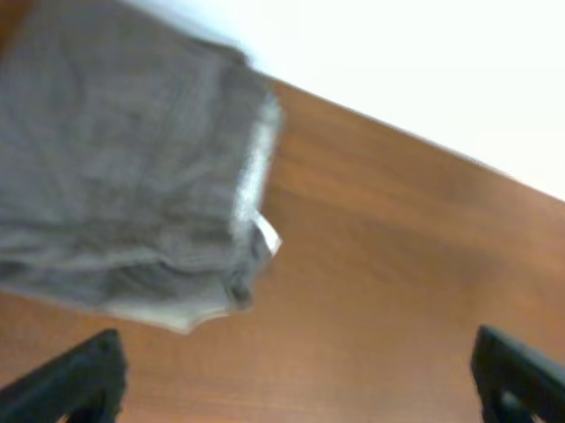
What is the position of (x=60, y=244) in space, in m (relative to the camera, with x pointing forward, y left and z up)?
(0.337, 0.191, -0.029)

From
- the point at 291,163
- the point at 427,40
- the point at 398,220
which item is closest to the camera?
the point at 427,40

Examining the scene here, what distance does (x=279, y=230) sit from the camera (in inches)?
18.55

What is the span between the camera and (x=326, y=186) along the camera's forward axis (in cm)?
50.8

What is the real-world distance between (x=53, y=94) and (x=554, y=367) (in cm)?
42.1

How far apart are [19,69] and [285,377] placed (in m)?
0.412

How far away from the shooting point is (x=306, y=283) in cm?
46.7

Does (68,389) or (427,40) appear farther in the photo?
(427,40)

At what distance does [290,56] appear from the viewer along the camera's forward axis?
0.483 metres

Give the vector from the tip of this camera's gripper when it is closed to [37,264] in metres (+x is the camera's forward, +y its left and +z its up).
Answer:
(0.240, 0.213, -0.012)

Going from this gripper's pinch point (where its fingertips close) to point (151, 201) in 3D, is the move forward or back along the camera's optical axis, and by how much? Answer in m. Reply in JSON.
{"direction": "forward", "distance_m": 0.277}

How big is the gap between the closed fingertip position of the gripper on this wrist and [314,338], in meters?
0.380

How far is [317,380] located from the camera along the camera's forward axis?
443 millimetres

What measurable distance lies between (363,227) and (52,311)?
1.196ft

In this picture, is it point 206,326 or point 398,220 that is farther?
point 398,220

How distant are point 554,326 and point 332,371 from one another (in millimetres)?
402

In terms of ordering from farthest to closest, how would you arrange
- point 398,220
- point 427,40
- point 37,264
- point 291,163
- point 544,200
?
point 544,200 → point 398,220 → point 291,163 → point 427,40 → point 37,264

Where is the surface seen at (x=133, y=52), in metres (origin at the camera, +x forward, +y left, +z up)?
(0.394, 0.151, 0.162)

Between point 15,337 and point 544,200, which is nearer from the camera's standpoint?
point 15,337

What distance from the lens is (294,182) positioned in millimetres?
493

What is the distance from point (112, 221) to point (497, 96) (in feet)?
1.520

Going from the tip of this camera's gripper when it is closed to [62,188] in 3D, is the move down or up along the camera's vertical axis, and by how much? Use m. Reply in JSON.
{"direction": "up", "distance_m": 0.055}

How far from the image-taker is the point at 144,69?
395 mm

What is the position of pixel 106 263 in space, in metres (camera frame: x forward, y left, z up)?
(0.342, 0.154, -0.046)

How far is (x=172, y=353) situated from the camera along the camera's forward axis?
0.401 m

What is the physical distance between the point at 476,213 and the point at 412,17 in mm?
333

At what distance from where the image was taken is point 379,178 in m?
0.539
